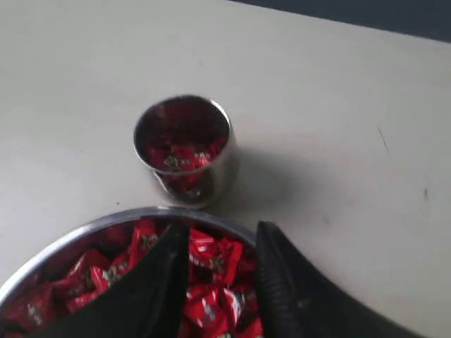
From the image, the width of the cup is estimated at 2.5 in.
